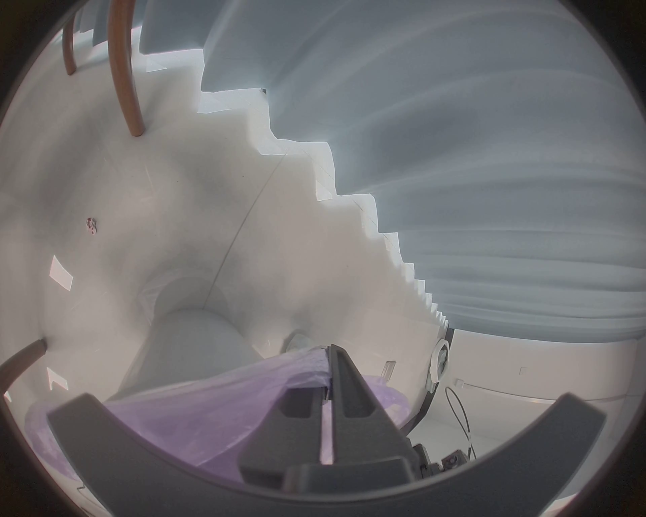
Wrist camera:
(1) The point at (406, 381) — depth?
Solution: 90.2 centimeters
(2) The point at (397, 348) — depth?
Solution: 73.7 centimeters
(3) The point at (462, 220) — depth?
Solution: 38.0 centimeters
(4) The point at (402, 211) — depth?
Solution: 48.7 centimeters
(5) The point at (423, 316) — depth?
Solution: 93.3 centimeters
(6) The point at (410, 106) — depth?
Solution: 22.4 centimeters
